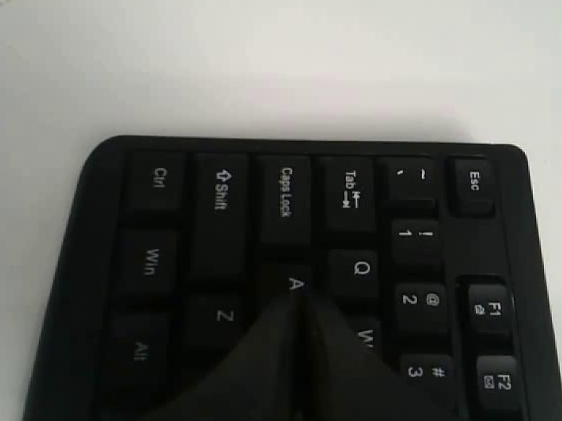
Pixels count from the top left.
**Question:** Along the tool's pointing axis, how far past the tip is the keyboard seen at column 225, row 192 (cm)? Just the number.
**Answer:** 3.7

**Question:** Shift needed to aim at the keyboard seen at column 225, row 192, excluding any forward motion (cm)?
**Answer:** 2.1 to the left, 2.8 up

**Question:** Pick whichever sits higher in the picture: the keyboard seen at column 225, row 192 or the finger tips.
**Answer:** the keyboard seen at column 225, row 192

